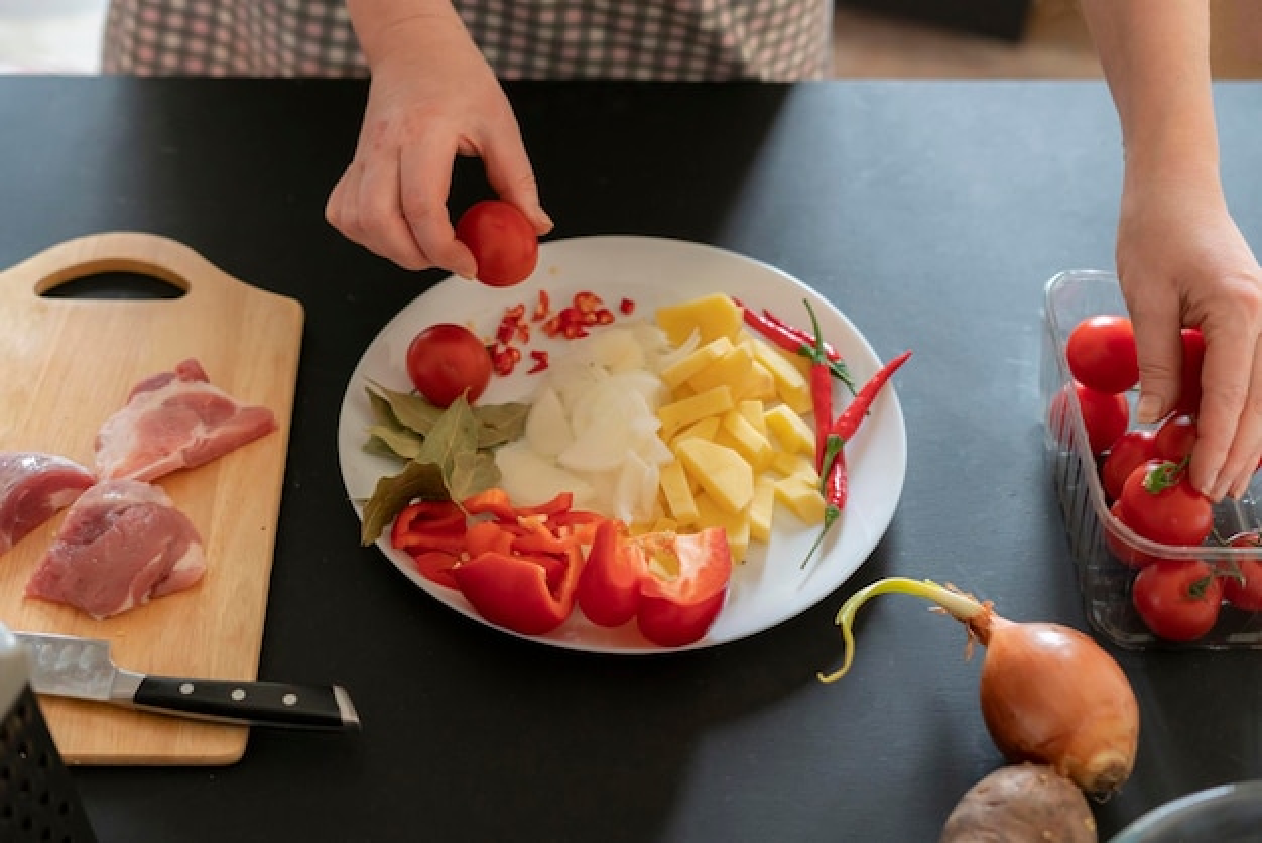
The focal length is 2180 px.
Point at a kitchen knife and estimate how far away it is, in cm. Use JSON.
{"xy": [180, 690], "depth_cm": 101.9}
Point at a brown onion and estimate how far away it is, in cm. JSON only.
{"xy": [1035, 686], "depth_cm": 98.6}
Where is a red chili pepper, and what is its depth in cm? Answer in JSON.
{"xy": [839, 442], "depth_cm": 114.5}
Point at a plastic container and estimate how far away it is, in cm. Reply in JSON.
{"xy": [1093, 505], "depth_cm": 106.5}
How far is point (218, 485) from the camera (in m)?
1.14
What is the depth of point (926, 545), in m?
1.12
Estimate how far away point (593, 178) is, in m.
1.32
